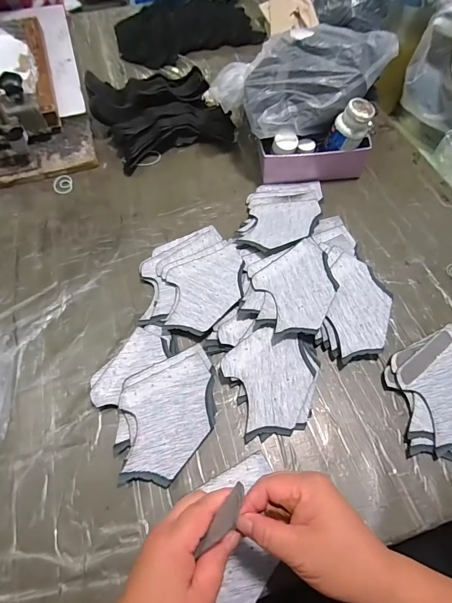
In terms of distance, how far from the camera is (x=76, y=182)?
0.602 meters

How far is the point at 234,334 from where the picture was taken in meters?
0.441

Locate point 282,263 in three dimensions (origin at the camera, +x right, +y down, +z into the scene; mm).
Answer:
(77, -51, 476)

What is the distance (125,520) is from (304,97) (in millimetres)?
573

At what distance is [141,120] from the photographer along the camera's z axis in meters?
0.634

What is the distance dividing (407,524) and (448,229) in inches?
15.63

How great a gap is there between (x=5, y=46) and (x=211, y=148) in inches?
20.40

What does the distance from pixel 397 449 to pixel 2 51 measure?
100.0 cm

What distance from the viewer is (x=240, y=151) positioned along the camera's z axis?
0.631 meters

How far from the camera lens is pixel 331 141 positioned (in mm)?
536

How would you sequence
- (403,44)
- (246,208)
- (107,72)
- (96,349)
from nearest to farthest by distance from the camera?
(96,349)
(246,208)
(403,44)
(107,72)

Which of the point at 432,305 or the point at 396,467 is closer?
the point at 396,467

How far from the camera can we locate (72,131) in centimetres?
64.5

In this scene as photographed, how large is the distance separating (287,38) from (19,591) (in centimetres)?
72.1

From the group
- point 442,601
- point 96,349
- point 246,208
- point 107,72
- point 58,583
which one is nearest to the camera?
point 442,601

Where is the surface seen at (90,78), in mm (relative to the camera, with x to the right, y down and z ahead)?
(-239, -393, 619)

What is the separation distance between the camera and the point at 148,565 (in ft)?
0.823

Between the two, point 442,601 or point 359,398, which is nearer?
point 442,601

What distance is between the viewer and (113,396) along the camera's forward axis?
0.405 m

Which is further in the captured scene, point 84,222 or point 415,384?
point 84,222

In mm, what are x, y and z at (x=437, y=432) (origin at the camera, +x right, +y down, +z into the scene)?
(229, 142, 380)

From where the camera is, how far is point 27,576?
0.327m

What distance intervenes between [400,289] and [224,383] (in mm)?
272
